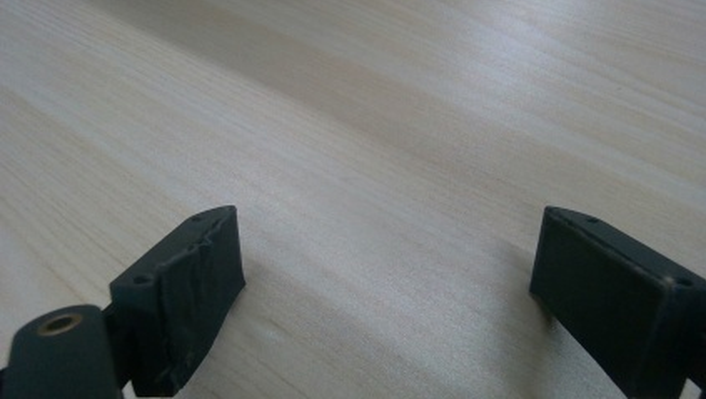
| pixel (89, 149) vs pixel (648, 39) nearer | pixel (89, 149) |
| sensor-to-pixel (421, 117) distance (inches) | 5.1 |
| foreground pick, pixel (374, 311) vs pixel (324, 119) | pixel (374, 311) |
